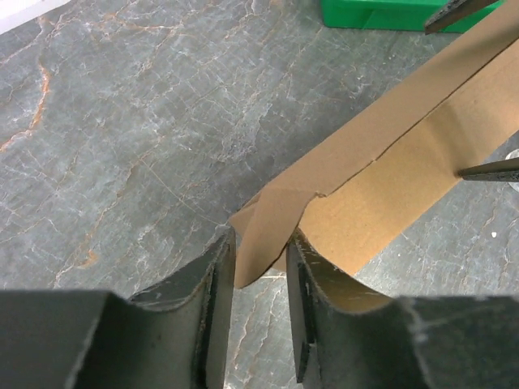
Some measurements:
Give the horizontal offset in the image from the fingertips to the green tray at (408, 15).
19.1cm right.
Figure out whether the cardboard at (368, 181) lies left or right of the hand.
Right.
